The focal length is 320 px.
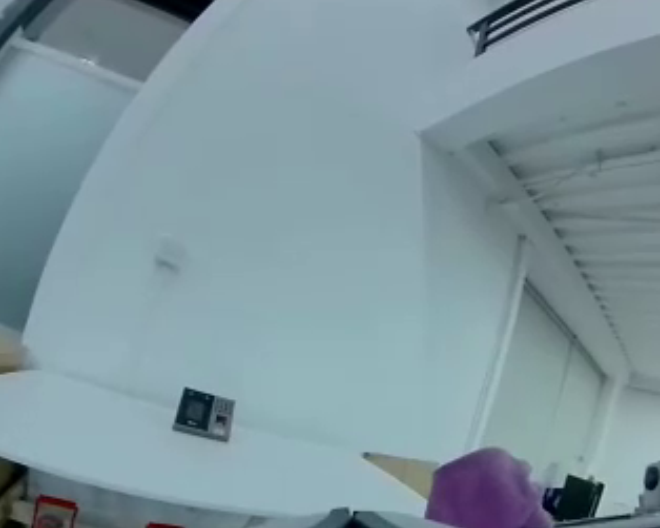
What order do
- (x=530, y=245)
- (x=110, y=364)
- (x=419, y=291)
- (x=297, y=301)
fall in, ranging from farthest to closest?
(x=530, y=245)
(x=419, y=291)
(x=297, y=301)
(x=110, y=364)

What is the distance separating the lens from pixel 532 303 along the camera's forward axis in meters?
2.699

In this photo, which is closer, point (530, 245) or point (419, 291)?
point (419, 291)

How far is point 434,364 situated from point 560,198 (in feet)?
5.290

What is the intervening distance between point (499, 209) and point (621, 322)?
9.125 ft

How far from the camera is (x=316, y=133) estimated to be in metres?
1.439

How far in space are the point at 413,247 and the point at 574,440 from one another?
4.348 m

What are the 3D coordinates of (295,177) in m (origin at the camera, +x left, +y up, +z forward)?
(0.141, 0.358, 1.357)

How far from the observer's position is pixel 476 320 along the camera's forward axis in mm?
1910

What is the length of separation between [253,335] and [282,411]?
334 millimetres

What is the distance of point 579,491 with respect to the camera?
94.20 inches

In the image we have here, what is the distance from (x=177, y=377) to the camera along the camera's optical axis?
1.006 metres

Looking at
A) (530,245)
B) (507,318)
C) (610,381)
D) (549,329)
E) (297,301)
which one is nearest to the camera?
(297,301)

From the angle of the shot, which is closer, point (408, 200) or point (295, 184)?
point (295, 184)

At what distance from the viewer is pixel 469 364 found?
1.840 meters

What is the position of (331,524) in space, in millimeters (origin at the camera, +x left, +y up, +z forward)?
(1, -79, 75)

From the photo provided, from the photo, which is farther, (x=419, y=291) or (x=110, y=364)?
(x=419, y=291)

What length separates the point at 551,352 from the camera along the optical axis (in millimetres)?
2904

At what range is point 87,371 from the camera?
0.861 metres

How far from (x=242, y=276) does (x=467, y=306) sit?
137.5 centimetres

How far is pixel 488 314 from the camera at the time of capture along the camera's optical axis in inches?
78.59

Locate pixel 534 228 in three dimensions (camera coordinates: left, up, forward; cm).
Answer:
(-152.3, 34.7, 221.4)

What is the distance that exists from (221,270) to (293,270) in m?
0.283
